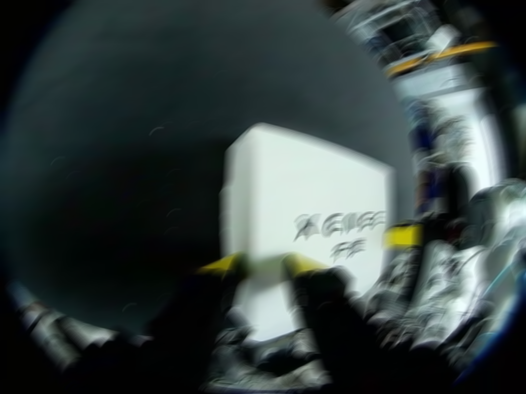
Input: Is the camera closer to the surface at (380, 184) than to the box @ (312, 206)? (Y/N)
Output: N
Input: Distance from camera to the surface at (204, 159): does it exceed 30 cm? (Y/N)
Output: N
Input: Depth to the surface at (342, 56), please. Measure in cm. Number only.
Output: 24
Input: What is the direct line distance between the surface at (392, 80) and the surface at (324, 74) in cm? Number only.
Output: 53
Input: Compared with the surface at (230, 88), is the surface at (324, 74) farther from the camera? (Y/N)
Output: Y
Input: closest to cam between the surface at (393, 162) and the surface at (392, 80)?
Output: surface at (393, 162)
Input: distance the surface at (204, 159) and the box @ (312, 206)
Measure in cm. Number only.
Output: 9
